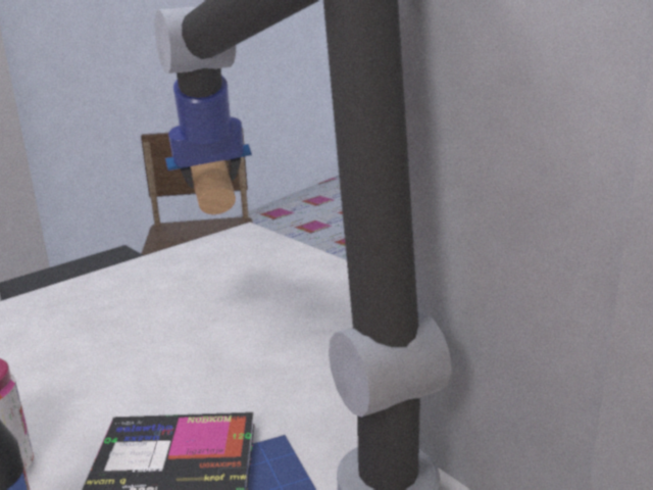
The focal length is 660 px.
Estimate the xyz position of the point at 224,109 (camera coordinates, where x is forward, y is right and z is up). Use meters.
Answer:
(0.910, -0.140, 0.187)

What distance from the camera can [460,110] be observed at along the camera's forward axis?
0.57 m

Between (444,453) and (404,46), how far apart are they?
16.32 inches

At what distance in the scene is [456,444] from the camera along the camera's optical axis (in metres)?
0.68

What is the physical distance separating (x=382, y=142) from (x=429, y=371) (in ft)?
0.68

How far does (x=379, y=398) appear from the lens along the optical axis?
57.4 cm

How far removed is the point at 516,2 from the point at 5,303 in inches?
38.20

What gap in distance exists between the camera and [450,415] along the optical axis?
0.68 metres

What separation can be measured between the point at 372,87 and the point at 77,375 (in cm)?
61.9

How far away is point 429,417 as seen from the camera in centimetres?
70.7

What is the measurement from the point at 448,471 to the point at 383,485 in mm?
103

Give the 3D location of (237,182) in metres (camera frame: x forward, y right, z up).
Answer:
(2.805, -0.380, 0.267)

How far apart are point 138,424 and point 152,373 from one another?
0.467ft

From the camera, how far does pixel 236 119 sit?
971 mm

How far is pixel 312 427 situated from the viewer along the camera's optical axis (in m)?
0.79

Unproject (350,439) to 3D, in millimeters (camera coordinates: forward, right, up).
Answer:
(764, 27, -223)

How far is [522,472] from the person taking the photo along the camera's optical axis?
62.2cm

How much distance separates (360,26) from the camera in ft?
1.68
